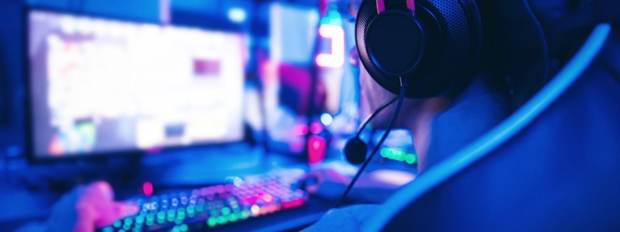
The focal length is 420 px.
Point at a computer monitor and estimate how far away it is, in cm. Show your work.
Location: (130, 85)
Opposite edges: (29, 83), (243, 87)
Apparent span = sqrt((243 - 29)^2 + (87 - 83)^2) = 214 px
Real span ≈ 49.6 cm
Depth = focal length * real span / apparent span = 420 * 49.6 / 214 = 97.3 cm
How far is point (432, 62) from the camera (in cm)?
49.1
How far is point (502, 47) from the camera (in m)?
0.51
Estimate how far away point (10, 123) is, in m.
1.06
